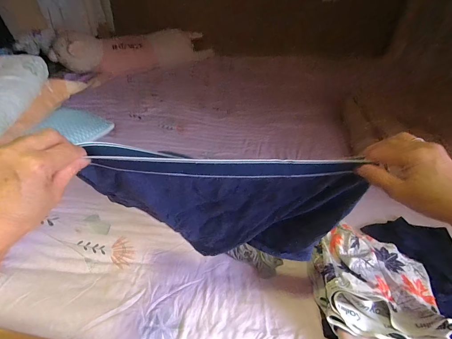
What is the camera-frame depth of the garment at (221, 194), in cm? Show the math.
Opposite edges: (78, 173), (365, 191)
Real size parallel to the image plane ≈ 43.3 cm
Size in the image = √((365 − 78)² + (191 − 173)²) = 288 px
Focal length ≈ 250 px
Depth = focal length × real size ÷ size in the image = 250 × 43.3 ÷ 288 = 37.6 cm
